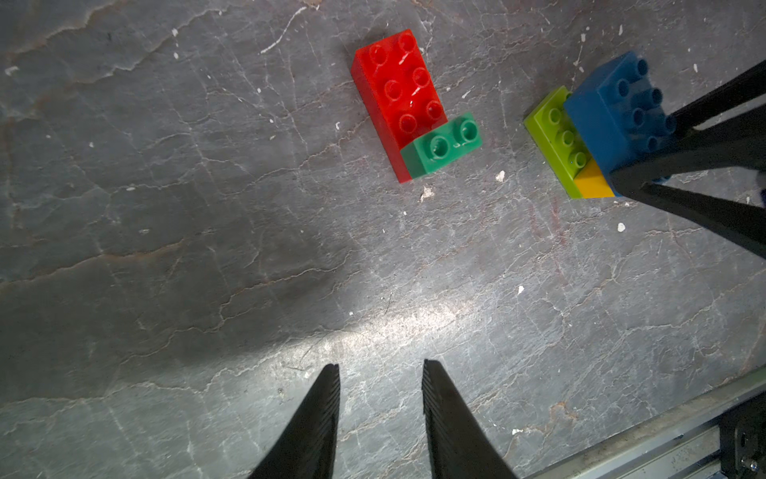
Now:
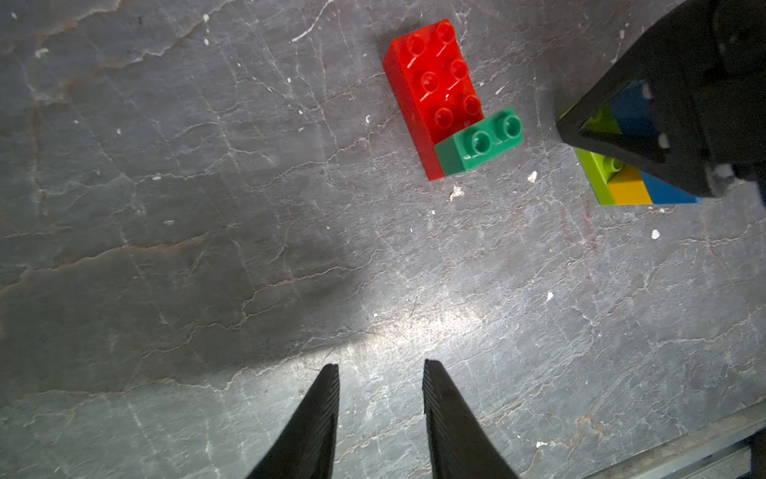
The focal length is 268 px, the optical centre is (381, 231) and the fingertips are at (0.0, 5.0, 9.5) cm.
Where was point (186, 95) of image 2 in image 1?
[157, 108]
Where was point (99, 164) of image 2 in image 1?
[72, 177]
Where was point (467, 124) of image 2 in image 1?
[430, 129]
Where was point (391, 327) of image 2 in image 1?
[366, 325]
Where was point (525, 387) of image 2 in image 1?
[499, 377]
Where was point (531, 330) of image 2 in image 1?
[504, 322]
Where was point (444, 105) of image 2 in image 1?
[408, 111]
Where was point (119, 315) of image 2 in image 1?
[97, 323]
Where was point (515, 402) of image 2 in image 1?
[490, 392]
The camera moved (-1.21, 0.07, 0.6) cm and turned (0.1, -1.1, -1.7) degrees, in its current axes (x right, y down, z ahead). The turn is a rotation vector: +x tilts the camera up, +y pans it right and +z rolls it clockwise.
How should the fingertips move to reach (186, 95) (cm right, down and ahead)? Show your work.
In image 1: (157, 108)
Lens distortion: small
Corrected for the turn = (157, 108) rotated by (-0.1, 1.1, 1.7) degrees = (169, 104)
Parallax in x = 169 - 186 = -17 px
Pixels from centre = 169 - 381 = -212 px
Depth = (focal length · move right - pixels from centre · move ahead) / parallax = (268 · (-1.21) - (-212) · 0.6) / (-17) = (-324.28 - (-127.2)) / (-17) = -197.08 / (-17) = 11.6 cm
Right of the camera ≈ -8.5 cm
Down from the camera ≈ -5.5 cm
From the fingertips = (right, down, depth) - fingertips = (-8.5, -5.5, 11.6) - (0.0, 5.0, 9.5) = (-8.5, -10.5, 2.1) cm
If I closed now, would that point be between the fingertips? no
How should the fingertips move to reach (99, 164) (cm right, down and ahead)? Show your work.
In image 1: (72, 177)
Lens distortion: small
Corrected for the turn = (72, 177) rotated by (-0.1, 1.1, 1.7) degrees = (86, 170)
Parallax in x = 86 - 99 = -13 px
Pixels from centre = 86 - 381 = -295 px
Depth = (focal length · move right - pixels from centre · move ahead) / parallax = (268 · (-1.21) - (-295) · 0.6) / (-13) = (-324.28 - (-177)) / (-13) = -147.28 / (-13) = 11.3 cm
Right of the camera ≈ -11.9 cm
Down from the camera ≈ -2.6 cm
From the fingertips = (right, down, depth) - fingertips = (-11.9, -2.6, 11.3) - (0.0, 5.0, 9.5) = (-11.9, -7.6, 1.8) cm
If I closed now, would that point be between the fingertips? no
